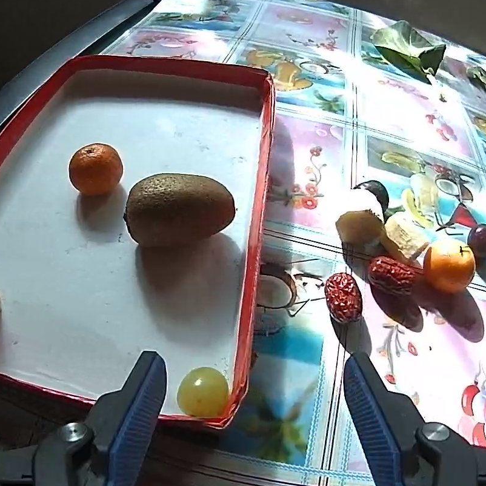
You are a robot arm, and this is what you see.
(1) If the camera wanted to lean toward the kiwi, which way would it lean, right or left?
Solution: Left
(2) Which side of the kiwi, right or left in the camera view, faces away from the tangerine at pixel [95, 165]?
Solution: Right
